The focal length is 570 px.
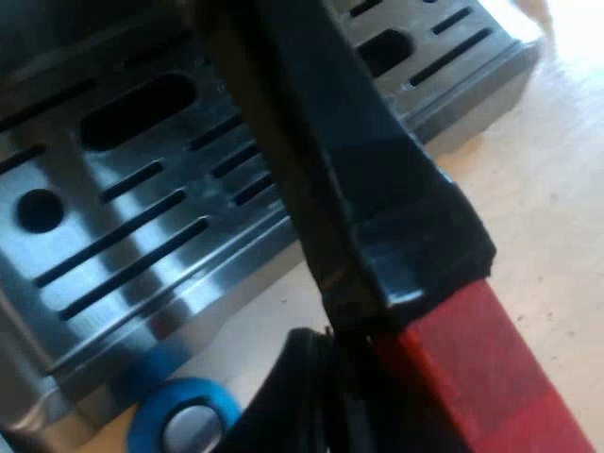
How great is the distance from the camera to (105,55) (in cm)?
25.2

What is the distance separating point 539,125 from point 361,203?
1.093 feet

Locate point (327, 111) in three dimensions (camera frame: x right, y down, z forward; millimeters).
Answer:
(3, -23, 102)

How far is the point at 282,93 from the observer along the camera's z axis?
0.103 metres

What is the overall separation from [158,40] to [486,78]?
0.564 feet

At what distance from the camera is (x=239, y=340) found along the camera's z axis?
0.282 m

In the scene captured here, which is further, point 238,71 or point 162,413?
point 162,413

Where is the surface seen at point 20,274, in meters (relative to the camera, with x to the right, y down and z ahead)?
(-0.105, 0.012, 0.210)

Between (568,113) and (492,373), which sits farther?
(568,113)

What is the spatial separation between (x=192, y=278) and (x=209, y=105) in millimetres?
82

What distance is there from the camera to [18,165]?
0.740ft

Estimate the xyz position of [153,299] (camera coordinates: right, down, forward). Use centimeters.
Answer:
(-6.0, 2.3, 22.2)

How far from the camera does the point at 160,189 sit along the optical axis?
0.778 ft

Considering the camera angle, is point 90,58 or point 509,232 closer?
point 90,58

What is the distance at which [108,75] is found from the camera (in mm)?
250

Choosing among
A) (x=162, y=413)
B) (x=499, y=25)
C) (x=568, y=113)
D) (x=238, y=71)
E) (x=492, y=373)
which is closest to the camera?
(x=492, y=373)

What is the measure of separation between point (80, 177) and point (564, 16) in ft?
1.245

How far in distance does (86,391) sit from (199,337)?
0.057 metres

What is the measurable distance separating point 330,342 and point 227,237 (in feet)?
0.460

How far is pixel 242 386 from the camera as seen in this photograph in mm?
274

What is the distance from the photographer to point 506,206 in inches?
14.00

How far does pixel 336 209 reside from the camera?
0.318ft

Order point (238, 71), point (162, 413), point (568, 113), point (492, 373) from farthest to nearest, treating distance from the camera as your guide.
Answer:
point (568, 113) > point (162, 413) > point (238, 71) > point (492, 373)
